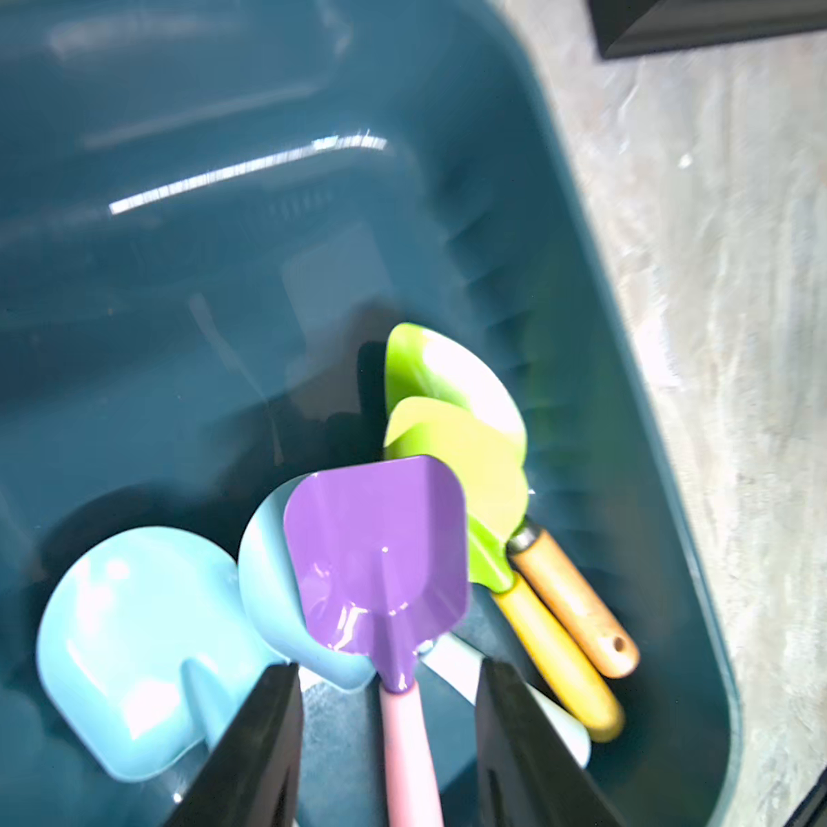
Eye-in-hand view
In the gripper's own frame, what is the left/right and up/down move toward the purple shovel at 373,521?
Go 0.5 centimeters left and 2.3 centimeters down.
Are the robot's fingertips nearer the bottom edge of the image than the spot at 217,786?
No.
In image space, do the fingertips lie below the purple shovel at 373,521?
Yes.
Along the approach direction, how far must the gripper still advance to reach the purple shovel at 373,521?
Still 7.7 centimeters.
